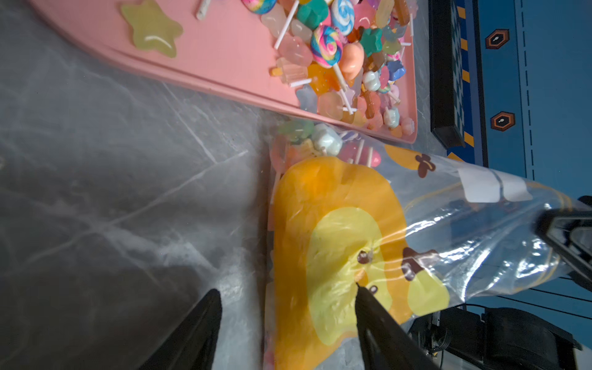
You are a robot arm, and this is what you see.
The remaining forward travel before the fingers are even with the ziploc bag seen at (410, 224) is 3 cm.
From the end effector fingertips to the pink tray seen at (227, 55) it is 12 cm.
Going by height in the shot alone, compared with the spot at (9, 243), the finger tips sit lower.
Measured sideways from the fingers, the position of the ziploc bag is 7 cm to the right.
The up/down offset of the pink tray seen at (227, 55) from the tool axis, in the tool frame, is 9 cm up.
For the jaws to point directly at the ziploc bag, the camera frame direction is up.
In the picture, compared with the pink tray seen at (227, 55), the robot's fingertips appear lower.
